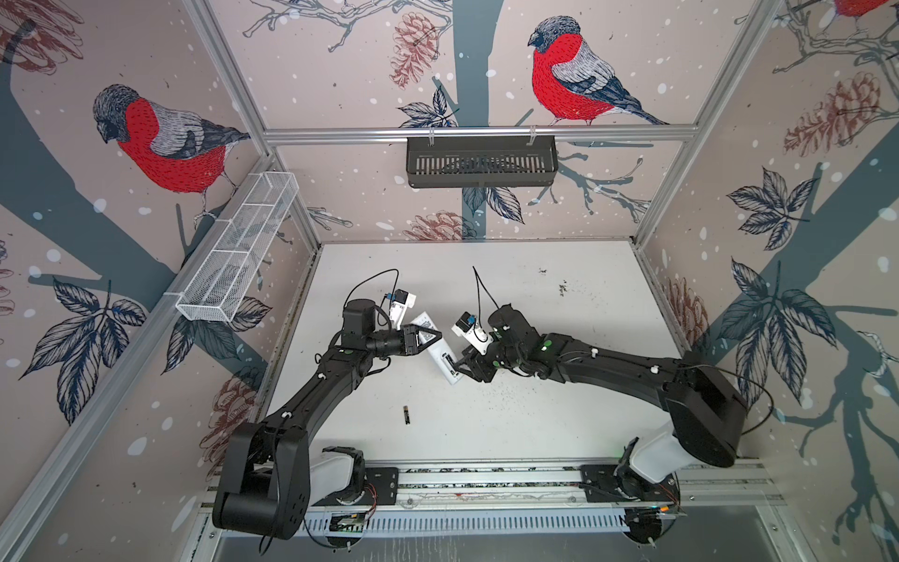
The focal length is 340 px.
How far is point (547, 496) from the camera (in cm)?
73.6
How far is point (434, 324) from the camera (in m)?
0.81
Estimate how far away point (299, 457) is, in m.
0.43
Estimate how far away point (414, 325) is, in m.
0.76
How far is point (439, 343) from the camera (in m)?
0.80
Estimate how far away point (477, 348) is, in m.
0.73
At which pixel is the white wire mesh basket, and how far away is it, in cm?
(222, 285), 73.2 cm
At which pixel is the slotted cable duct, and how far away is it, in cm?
(376, 523), 71.1 cm
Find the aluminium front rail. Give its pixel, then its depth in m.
(467, 485), 0.761 m
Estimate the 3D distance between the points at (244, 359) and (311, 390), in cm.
50.6
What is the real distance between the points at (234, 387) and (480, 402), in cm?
62.2
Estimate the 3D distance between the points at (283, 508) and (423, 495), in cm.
41.0
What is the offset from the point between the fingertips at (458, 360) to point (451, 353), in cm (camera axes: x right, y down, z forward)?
-1.7, -2.0, -0.7
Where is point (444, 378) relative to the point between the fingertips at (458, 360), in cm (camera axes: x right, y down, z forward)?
-3.3, 3.7, -1.4
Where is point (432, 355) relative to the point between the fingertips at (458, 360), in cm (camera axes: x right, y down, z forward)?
-6.1, -1.9, -2.3
